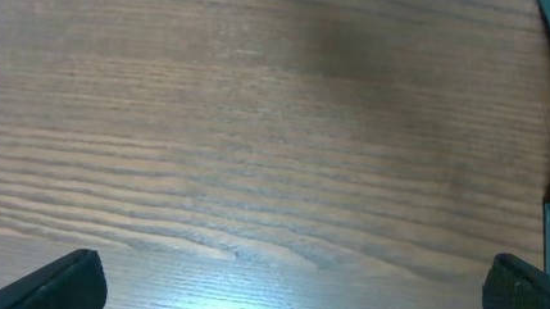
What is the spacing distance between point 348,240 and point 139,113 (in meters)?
0.18

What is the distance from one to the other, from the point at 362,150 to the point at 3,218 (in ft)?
0.90

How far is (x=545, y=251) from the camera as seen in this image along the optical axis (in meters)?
0.29

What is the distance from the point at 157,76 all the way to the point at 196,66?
32 millimetres

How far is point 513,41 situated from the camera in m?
0.31

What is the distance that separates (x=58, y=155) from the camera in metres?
0.32

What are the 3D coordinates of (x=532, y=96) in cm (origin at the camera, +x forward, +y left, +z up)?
(30.2, -19.4, 4.3)

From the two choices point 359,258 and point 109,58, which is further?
point 109,58

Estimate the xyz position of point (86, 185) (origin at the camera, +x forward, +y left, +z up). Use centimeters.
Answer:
(31.9, 14.1, -2.3)

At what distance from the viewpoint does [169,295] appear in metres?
0.31

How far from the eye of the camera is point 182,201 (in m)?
0.31

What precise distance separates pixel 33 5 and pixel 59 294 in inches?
13.02

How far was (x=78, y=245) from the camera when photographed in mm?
315

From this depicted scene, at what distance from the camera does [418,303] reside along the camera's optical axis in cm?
29.5

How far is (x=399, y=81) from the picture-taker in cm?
31.0

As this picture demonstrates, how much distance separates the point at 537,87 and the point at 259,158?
0.22 m

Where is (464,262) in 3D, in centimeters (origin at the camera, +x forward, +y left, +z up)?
(29.6, -13.5, -7.7)

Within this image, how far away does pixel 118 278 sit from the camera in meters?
0.31

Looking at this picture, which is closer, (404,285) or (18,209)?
(404,285)

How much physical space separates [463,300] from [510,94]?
6.11 inches
